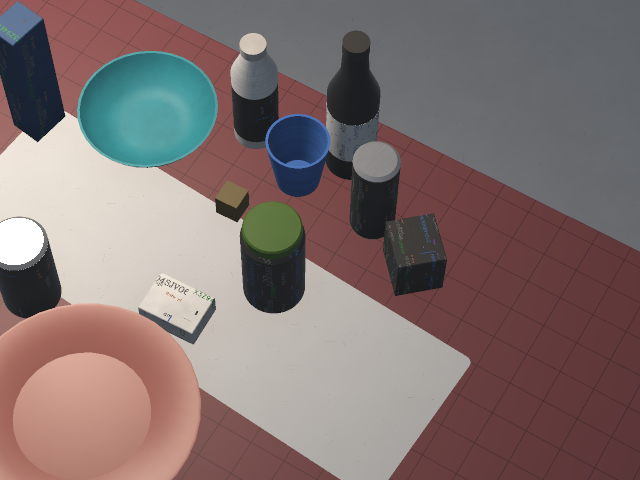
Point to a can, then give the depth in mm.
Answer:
(374, 188), 1754 mm

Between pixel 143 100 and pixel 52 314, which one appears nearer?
pixel 52 314

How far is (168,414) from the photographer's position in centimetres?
173.3

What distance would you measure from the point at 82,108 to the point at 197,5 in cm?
95.1

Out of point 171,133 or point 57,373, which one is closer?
point 57,373

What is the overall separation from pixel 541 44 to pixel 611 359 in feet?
3.625

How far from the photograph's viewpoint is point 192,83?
6.349 feet

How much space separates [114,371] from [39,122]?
32.9cm

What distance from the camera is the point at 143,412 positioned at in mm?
1740

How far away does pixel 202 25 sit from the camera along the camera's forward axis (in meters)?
2.792

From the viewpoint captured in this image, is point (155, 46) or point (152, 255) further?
point (155, 46)

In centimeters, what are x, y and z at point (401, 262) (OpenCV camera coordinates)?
(9.0, 2.5, 176.5)

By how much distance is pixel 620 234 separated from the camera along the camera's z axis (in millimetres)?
2592

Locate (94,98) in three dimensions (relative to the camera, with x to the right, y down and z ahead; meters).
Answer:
(-0.271, -0.170, 1.921)

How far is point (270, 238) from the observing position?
1.694 metres

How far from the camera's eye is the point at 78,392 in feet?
5.745

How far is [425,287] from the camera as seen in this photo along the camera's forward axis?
1815 mm

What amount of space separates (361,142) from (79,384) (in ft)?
1.374

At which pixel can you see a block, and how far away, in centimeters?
[232, 201], 184.1 centimeters
